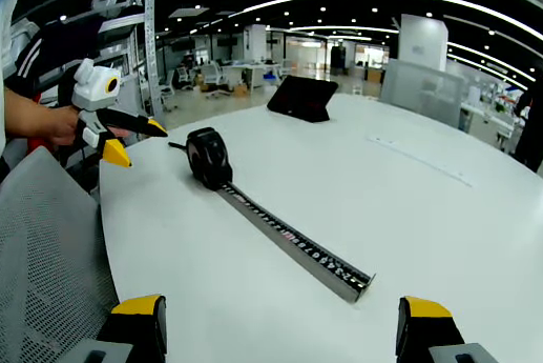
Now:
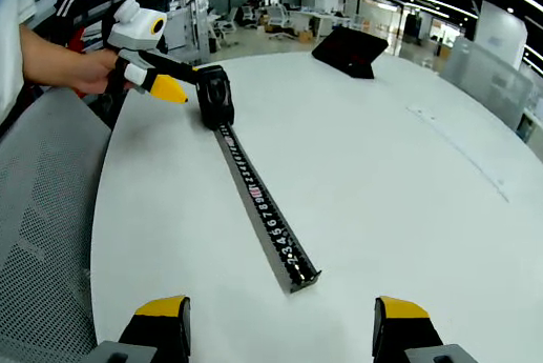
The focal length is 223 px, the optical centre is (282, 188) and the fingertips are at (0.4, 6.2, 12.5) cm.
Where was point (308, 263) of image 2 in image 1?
[360, 274]
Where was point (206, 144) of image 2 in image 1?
[214, 203]
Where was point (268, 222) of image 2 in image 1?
[313, 255]
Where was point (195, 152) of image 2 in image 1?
[205, 210]
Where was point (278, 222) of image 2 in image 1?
[321, 253]
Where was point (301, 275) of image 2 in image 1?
[359, 284]
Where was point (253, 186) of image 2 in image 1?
[284, 231]
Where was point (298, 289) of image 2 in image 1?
[361, 296]
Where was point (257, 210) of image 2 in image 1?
[300, 249]
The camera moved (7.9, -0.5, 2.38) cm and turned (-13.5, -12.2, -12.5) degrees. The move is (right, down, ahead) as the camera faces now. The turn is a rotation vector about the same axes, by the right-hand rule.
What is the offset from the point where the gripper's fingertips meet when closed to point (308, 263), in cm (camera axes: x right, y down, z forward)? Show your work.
Same point in image 1: (360, 274)
Lens distortion: noticeable, but triangulation still works here
Without the rotation = (360, 274) rotated by (13.5, 12.2, 12.5) degrees = (394, 243)
Shift in x = 394 - 308 = 86 px
Pixels from centre = 394 - 282 = 112 px
Depth = (focal length · move right - pixels from centre · move ahead) / shift = (223 · 7.9 - 112 · 2.38) / 86 = (1761.7 - 266.56) / 86 = 1495.14 / 86 = 17.4 cm
Right of the camera ≈ 2.1 cm
Down from the camera ≈ 6.1 cm
From the fingertips = (right, down, depth) - fingertips = (2.1, 6.1, 17.4) - (0.4, 6.2, 12.5) = (1.7, -0.1, 4.9) cm
Between the fingers? no
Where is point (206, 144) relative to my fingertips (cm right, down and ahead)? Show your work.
Same point in image 1: (214, 203)
Lens distortion: small
Without the rotation = (214, 203) rotated by (13.5, 12.2, 12.5) degrees = (267, 141)
Shift in x = 267 - 206 = 61 px
Pixels from centre = 267 - 282 = -15 px
Depth = (focal length · move right - pixels from centre · move ahead) / shift = (223 · 7.9 - (-15) · 2.38) / 61 = (1761.7 - (-35.7)) / 61 = 1797.4 / 61 = 29.5 cm
Right of the camera ≈ -10.6 cm
Down from the camera ≈ -6.2 cm
From the fingertips = (right, down, depth) - fingertips = (-10.6, -6.2, 29.5) - (0.4, 6.2, 12.5) = (-11.0, -12.4, 17.0) cm
Between the fingers? no
